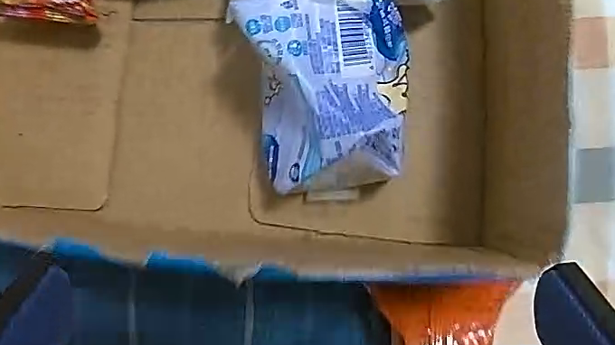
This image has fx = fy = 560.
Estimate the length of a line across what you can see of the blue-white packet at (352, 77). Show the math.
Actual size ~ 6.9 cm
Endpoints: (263, 98), (408, 65)
Size in pixels = sqrt((408 - 263)**2 + (98 - 65)**2) = 149 px
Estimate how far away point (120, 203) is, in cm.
29.3
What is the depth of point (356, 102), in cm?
23.2
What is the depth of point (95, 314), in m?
0.29
